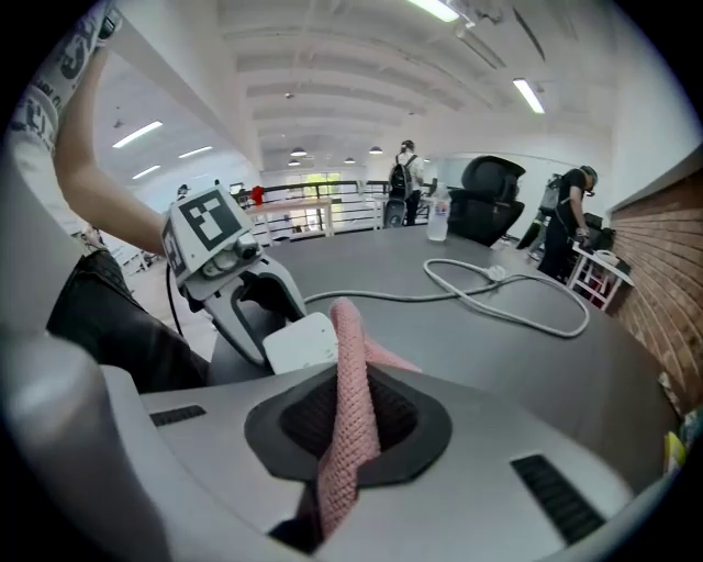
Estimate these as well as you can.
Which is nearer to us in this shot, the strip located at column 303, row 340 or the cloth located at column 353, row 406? cloth
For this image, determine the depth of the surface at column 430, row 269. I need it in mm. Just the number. 374
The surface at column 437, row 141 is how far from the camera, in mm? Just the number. 3754
